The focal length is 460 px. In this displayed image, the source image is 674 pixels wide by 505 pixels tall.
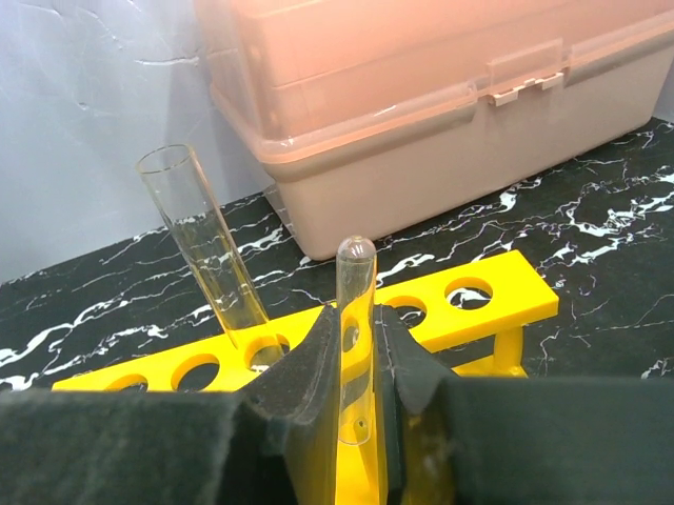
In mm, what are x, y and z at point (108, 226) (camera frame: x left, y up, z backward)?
(257, 29, -531)

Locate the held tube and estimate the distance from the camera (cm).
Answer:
[356, 295], 14.0 cm

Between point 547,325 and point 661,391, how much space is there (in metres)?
0.290

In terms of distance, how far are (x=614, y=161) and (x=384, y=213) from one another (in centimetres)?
24.8

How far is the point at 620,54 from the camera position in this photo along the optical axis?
1.237 ft

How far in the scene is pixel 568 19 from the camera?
34.7cm

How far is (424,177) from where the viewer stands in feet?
1.218

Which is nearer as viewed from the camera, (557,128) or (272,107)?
(272,107)

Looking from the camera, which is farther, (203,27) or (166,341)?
(203,27)

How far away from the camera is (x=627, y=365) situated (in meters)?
0.261

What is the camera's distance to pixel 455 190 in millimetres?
394

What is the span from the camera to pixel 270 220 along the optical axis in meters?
0.465

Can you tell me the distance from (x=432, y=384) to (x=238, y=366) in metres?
0.136

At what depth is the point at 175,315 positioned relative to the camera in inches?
14.88

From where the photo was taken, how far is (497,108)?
1.168 feet

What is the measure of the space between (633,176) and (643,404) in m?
0.463

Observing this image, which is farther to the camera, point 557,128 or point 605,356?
point 557,128

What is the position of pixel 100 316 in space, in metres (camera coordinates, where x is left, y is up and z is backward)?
(0.200, -0.054, -0.397)
